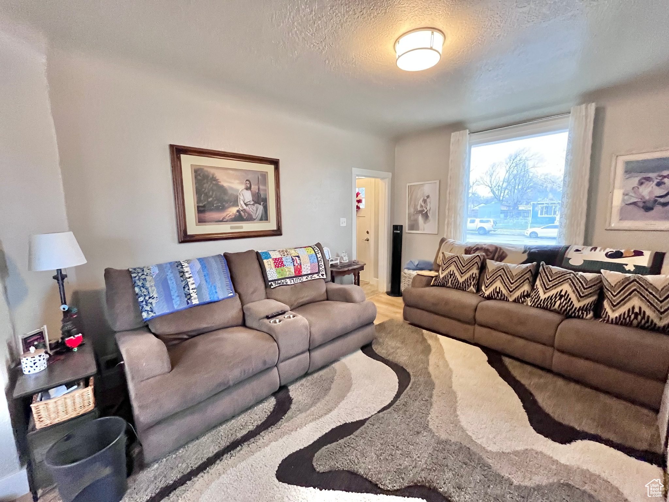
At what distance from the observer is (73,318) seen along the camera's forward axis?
1.80 metres

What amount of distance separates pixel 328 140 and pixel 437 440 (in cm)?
348

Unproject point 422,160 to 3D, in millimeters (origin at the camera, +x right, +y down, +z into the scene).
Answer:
(1393, -1430, 4449)

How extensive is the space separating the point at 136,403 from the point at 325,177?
314 cm

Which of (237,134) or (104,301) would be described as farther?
(237,134)

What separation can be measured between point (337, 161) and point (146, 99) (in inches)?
90.6

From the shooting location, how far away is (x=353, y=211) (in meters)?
4.31

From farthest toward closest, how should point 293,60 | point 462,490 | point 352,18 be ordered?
point 293,60 → point 352,18 → point 462,490

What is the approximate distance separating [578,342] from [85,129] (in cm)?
414

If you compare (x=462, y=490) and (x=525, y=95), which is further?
(x=525, y=95)

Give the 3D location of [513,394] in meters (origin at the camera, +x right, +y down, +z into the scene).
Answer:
(1.36, 1.09, 2.12)

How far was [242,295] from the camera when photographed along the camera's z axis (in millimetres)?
2570

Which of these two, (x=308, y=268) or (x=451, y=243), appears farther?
(x=451, y=243)

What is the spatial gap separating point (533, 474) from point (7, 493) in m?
2.69

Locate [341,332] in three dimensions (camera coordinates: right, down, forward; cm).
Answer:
(6, 73, 253)

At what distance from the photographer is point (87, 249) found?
2.23 metres

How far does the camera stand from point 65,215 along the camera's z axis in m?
2.03

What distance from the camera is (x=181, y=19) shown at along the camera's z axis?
165 cm

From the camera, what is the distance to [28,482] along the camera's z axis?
1.43 meters

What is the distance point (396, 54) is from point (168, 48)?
5.29 ft

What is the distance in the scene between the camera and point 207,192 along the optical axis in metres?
2.80

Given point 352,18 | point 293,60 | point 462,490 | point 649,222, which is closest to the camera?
point 462,490

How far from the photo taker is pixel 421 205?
4.49 metres
